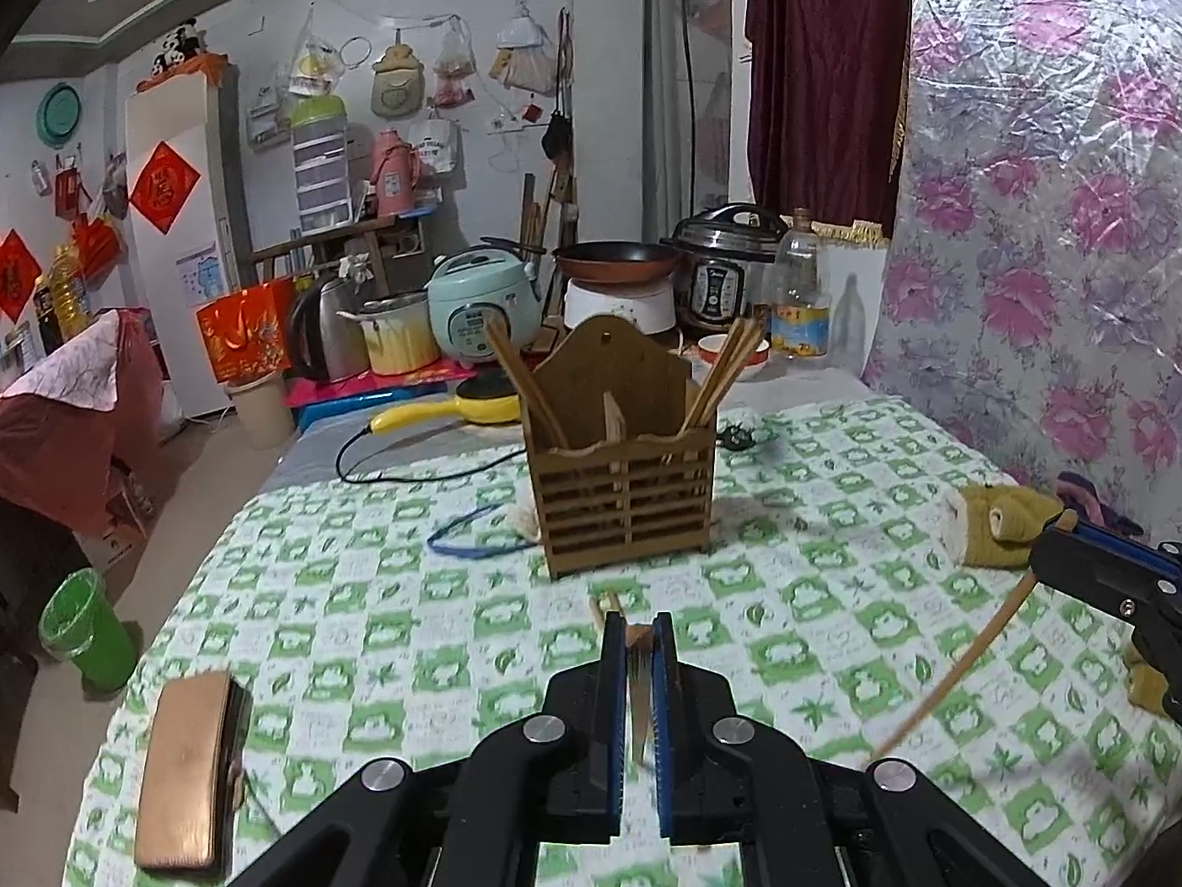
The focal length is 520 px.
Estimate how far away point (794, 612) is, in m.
0.380
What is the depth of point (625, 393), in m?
0.423
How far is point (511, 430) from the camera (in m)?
0.724
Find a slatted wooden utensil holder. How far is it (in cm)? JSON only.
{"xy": [629, 497], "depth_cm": 40.7}
